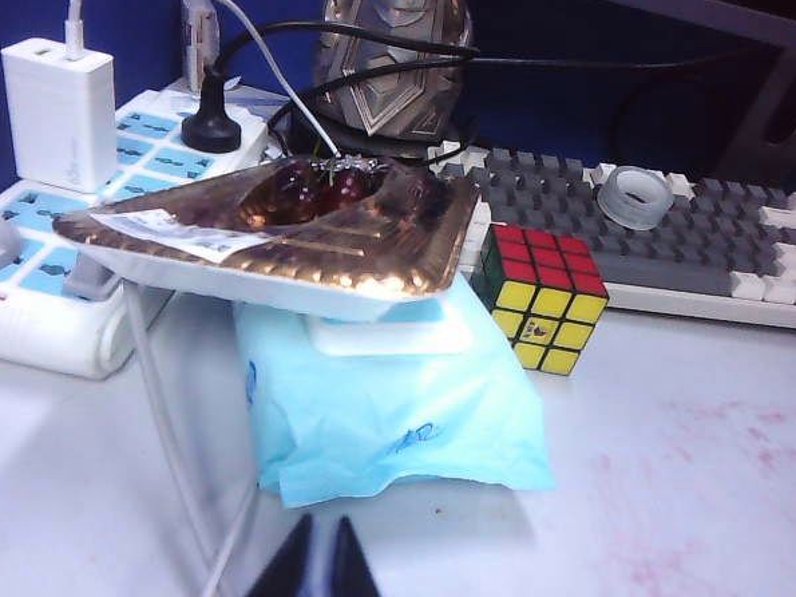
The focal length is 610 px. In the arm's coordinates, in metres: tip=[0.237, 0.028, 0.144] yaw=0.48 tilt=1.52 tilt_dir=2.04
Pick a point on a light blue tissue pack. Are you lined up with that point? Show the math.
Light blue tissue pack: at (344, 426)
Spot straight below the gripper: below the picture
Error right in the picture: about 0.008 m
Error up in the picture: about 0.097 m
Picture right, in the arm's axes = (cos(yaw), sin(yaw)) = (cos(0.48), sin(0.48)) = (0.887, 0.462)
Picture up, in the arm's axes = (-sin(yaw), cos(yaw)) = (-0.462, 0.887)
Move = error right * picture right + error up * picture up = 0.008 * (0.887, 0.462) + 0.097 * (-0.462, 0.887) = (-0.038, 0.090) m
New position = tip + move = (0.237, 0.028) + (-0.038, 0.090) = (0.199, 0.118) m
Distance to move = sqrt((-0.038)^2 + 0.090^2) = 0.098 m
Lined up (within 0.02 m)? 0.098 >= 0.02, so no
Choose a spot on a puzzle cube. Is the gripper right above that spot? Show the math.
Puzzle cube: at (538, 281)
Spot straight below the gripper: below the picture
Error right in the picture: about 0.100 m
Error up in the picture: about 0.203 m
Picture right, in the arm's axes = (cos(yaw), sin(yaw)) = (cos(0.48), sin(0.48)) = (0.887, 0.462)
Picture up, in the arm's axes = (-sin(yaw), cos(yaw)) = (-0.462, 0.887)
Move = error right * picture right + error up * picture up = 0.100 * (0.887, 0.462) + 0.203 * (-0.462, 0.887) = (-0.005, 0.226) m
New position = tip + move = (0.237, 0.028) + (-0.005, 0.226) = (0.232, 0.254) m
Distance to move = sqrt((-0.005)^2 + 0.226^2) = 0.226 m
Lined up (within 0.02 m)? 0.226 >= 0.02, so no
